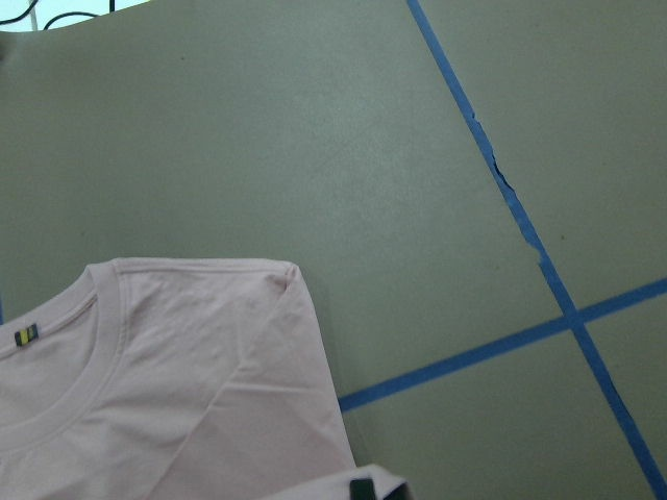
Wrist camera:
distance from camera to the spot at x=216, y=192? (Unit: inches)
15.2 inches.

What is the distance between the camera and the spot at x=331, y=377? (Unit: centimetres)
33.4 centimetres.

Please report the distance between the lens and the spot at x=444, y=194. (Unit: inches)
14.8 inches.

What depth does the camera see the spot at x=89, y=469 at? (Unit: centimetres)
32.0 centimetres.

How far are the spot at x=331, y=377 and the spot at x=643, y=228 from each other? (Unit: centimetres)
25.6 centimetres.

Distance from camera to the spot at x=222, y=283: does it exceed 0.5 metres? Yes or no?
No.

